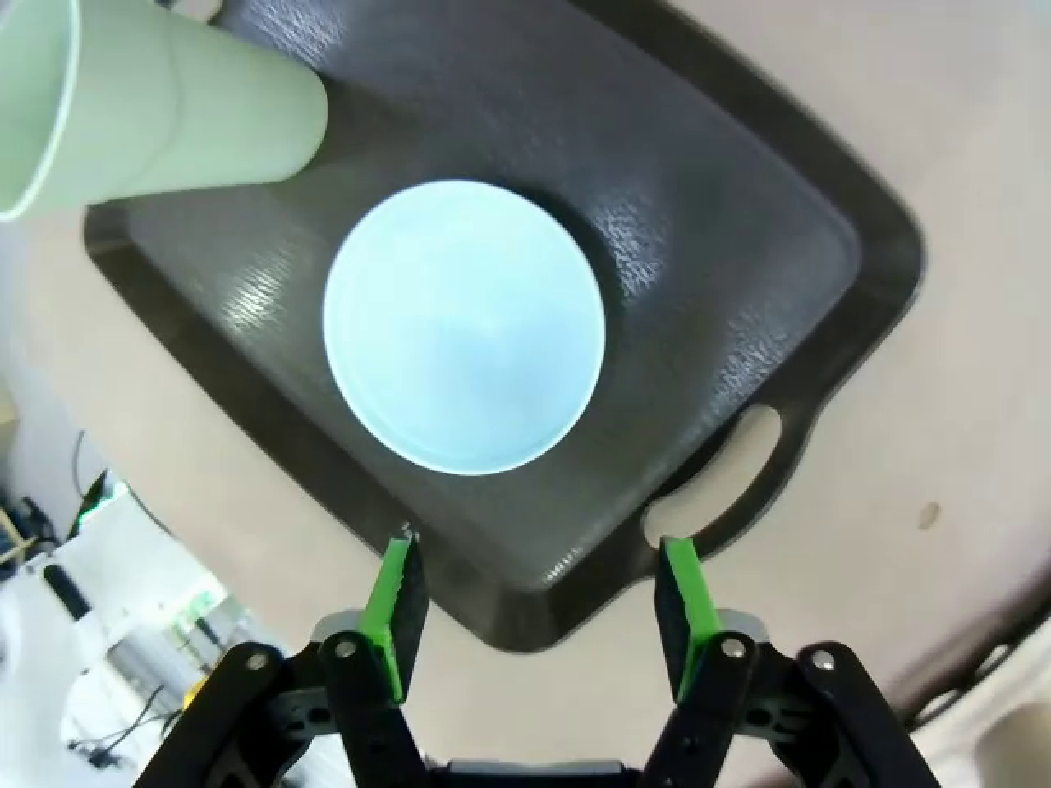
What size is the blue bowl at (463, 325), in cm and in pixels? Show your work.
Physical size ≈ 11.4 cm
Edge pixels: (463, 181), (463, 475)
Size in pixels = 475 − 181 = 294 px
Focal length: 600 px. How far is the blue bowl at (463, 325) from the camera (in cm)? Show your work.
Depth = focal length × physical size / size in pixels = 600 × 11.4 / 294 = 23.3 cm
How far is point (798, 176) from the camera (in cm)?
22.4
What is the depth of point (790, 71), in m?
0.21
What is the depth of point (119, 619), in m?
0.44
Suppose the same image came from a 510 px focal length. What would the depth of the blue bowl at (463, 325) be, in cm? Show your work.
Depth = focal length × physical size / size in pixels = 510 × 11.4 / 294 = 19.8 cm
